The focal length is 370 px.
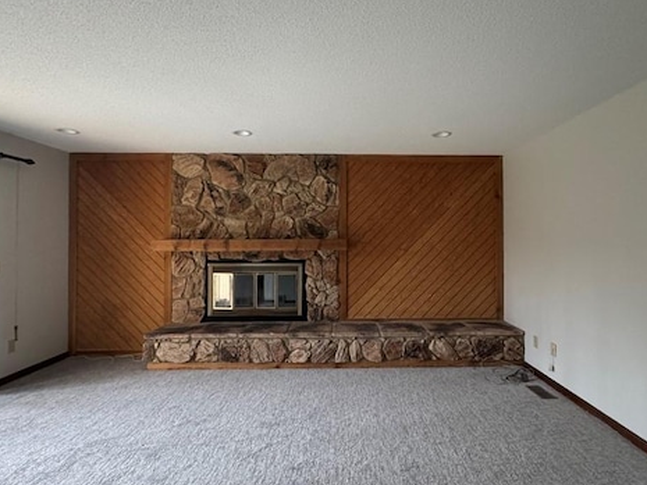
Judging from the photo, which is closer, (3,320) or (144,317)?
(3,320)

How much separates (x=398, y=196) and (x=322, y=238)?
1087 millimetres

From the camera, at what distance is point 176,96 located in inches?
108

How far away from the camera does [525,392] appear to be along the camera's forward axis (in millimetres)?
3179

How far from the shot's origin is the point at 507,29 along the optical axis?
172 cm

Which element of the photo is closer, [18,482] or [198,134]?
[18,482]

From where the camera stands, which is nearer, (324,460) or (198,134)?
(324,460)

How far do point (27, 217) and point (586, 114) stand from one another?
5.40 m

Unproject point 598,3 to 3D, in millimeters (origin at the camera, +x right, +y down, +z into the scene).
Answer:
(1206, -1044, 1492)

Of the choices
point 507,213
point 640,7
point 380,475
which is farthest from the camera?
point 507,213

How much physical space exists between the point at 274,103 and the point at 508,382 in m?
3.29

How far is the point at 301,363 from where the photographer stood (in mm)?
4029

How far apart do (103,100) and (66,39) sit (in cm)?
93

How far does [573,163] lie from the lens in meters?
2.97

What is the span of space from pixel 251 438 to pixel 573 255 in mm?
2959

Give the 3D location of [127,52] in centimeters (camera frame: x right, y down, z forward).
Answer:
(-106, -105, 210)

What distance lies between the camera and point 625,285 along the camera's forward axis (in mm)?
2427

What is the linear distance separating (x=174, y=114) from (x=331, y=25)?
1905 mm

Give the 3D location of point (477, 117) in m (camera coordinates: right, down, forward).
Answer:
(1.34, -1.08, 3.05)

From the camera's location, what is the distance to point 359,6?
1.59 m

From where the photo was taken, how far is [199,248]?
4528mm

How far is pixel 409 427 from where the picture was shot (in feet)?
8.69

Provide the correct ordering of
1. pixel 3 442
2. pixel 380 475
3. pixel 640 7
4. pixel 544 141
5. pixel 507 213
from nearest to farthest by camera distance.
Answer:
pixel 640 7
pixel 380 475
pixel 3 442
pixel 544 141
pixel 507 213
